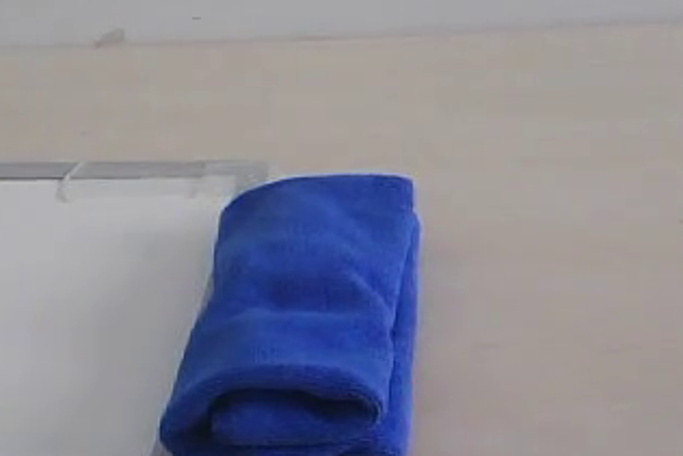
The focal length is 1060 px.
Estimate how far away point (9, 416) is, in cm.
39.8
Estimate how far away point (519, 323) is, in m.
0.41
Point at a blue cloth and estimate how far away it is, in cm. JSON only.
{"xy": [292, 383], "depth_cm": 33.4}
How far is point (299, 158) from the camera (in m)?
0.54
